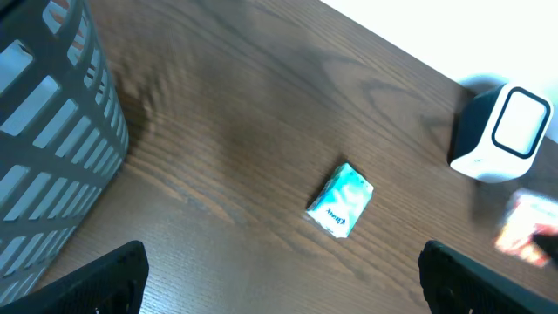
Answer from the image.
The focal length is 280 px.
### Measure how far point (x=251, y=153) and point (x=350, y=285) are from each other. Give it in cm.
20.2 cm.

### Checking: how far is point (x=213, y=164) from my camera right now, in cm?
33.4 cm.

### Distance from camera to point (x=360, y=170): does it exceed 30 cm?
Yes.

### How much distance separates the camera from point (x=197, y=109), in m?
0.345 m.

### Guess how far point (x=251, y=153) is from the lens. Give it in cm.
34.9 cm.

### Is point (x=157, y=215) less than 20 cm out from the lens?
No.

